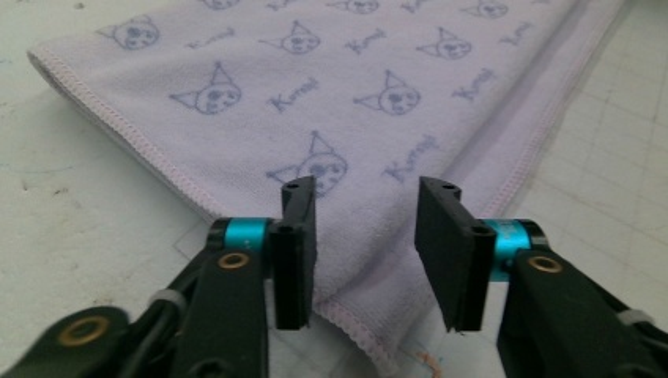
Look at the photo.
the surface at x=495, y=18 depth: 21 cm
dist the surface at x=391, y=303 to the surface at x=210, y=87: 12 cm
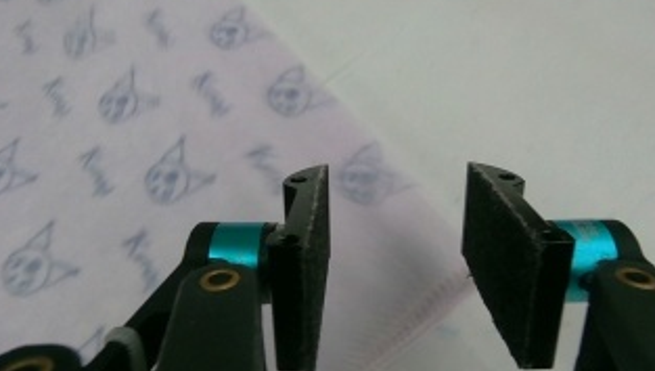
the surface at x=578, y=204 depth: 17 cm
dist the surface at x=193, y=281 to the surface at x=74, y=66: 23 cm
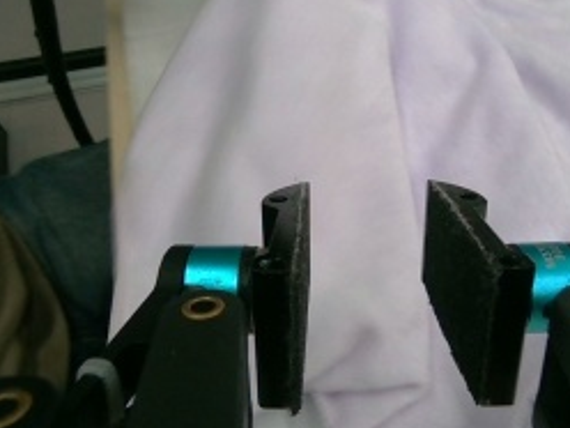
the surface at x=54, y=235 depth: 39 cm
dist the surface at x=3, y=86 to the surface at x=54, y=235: 125 cm
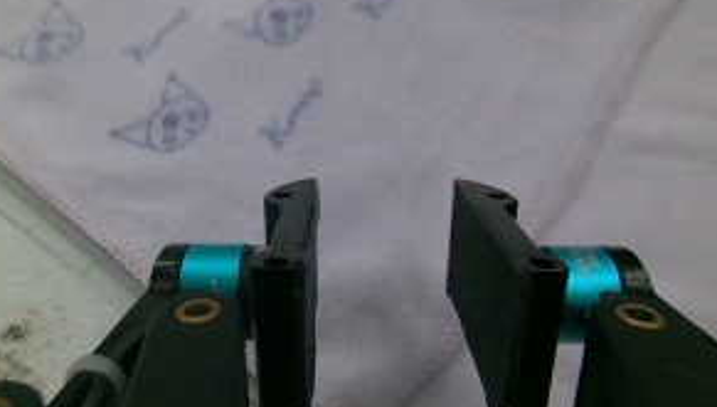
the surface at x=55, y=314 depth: 14 cm
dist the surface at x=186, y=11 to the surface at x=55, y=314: 12 cm
